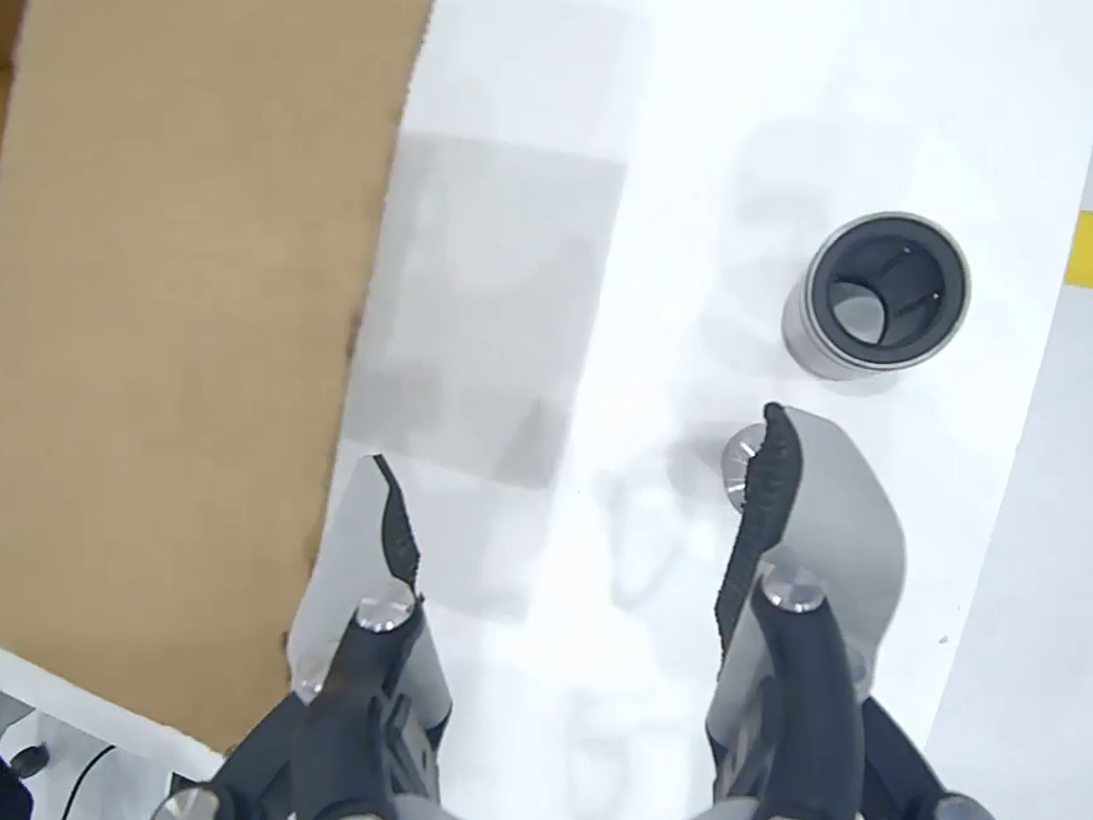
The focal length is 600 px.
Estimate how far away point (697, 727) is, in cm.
28.7
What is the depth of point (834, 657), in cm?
7.5
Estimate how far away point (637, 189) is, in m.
0.272
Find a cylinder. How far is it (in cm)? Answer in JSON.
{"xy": [882, 293], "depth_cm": 24.5}
